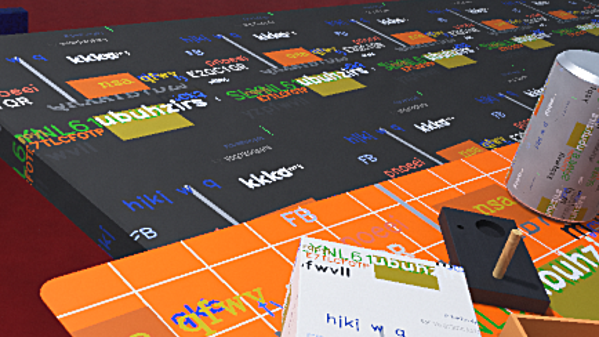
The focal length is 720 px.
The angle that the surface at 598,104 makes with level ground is 90°.
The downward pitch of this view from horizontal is 28°.
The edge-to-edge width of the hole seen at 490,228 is 0.021 m.
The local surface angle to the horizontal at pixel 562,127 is 90°.
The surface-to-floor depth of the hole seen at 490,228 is 0.005 m.
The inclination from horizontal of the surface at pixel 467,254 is 0°.
